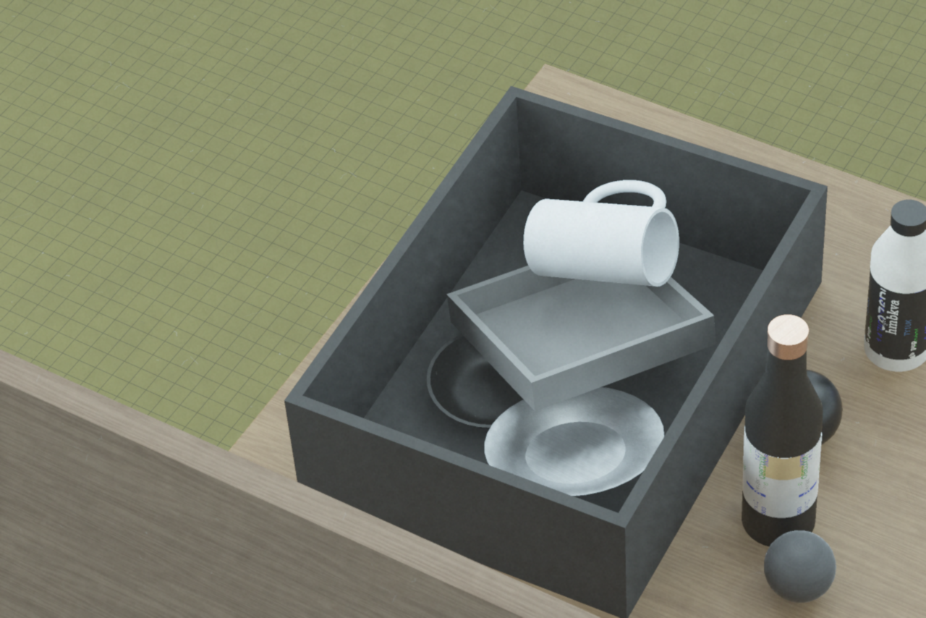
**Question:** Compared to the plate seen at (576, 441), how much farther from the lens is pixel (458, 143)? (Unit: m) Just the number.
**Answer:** 1.15

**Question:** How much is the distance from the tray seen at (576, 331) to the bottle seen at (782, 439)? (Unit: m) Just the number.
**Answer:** 0.28

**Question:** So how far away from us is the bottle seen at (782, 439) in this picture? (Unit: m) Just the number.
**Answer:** 2.08

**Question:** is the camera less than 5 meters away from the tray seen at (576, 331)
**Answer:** yes

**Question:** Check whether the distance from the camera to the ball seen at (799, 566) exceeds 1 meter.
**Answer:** yes

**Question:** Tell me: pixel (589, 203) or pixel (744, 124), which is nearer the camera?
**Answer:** pixel (589, 203)

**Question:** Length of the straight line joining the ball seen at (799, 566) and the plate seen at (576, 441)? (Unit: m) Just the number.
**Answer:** 0.23

